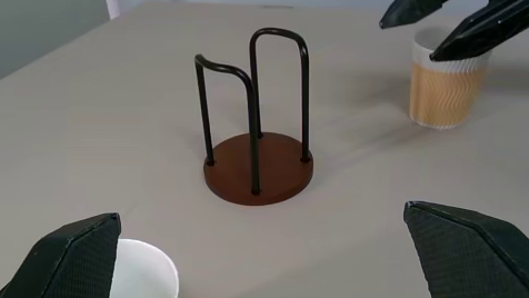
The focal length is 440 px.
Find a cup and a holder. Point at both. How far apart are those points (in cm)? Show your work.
Cup: pixel (446, 86), depth ~ 38.6 cm
Holder: pixel (270, 175), depth ~ 38.3 cm
Gap in the image plane ~ 17.6 cm
Depth gap = 38.6 - 38.3 = 0.3 cm
Distance = sqrt(gap in the image plane**2 + depth gap**2) = sqrt(17.6**2 + 0.3**2) = 17.6 cm
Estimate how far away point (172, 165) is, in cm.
42.2
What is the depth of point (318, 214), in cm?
35.2
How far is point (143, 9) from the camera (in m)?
0.832
